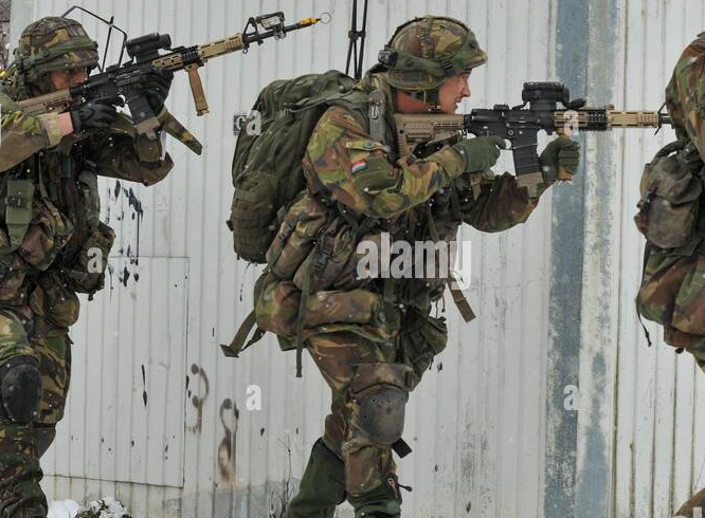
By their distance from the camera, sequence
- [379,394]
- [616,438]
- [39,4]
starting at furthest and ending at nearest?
[39,4] → [616,438] → [379,394]

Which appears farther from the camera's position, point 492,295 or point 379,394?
point 492,295

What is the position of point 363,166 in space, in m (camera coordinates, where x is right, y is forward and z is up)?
(0.04, 10.07, 0.33)

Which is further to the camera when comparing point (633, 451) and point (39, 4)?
point (39, 4)

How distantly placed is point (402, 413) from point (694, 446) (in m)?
2.46

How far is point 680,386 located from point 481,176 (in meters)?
1.97

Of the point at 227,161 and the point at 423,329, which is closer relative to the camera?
the point at 423,329

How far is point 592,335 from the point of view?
12.0 metres

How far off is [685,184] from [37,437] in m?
4.91

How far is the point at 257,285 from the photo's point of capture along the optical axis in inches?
433

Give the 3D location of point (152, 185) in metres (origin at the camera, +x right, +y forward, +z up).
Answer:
(-1.01, 14.20, 0.37)

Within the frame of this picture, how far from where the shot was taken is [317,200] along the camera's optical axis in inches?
421

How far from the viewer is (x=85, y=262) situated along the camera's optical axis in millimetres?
12727

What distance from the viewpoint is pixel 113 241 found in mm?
13454

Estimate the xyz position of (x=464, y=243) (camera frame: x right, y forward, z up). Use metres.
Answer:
(0.50, 12.57, 0.07)

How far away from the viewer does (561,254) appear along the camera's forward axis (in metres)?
12.1

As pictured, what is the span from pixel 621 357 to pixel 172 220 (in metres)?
3.18

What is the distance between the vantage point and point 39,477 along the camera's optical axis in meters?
12.5

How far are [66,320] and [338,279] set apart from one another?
2.60m

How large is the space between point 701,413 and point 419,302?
81.7 inches

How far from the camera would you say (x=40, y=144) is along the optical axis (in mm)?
11754

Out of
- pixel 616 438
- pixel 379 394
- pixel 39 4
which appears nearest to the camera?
pixel 379 394

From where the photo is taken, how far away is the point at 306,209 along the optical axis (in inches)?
420
